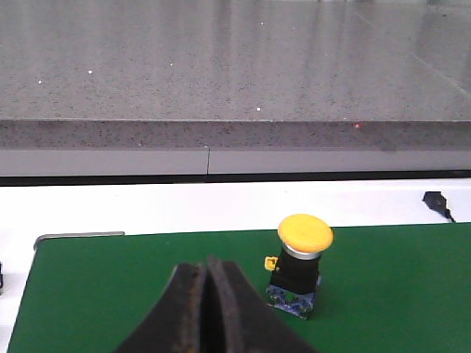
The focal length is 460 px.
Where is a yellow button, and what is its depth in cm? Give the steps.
Pixel: (307, 233)
Endpoints: (278, 233), (332, 233)
Span in the image = 332 - 278 = 54 px
Real span ≈ 3.9 cm
Depth = focal length × real span / span in the image = 460 × 3.9 / 54 = 33.2 cm
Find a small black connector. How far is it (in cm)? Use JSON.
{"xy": [435, 199], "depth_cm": 59.9}
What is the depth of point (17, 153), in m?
0.575
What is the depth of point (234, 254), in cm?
40.9
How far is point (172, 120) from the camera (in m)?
0.562
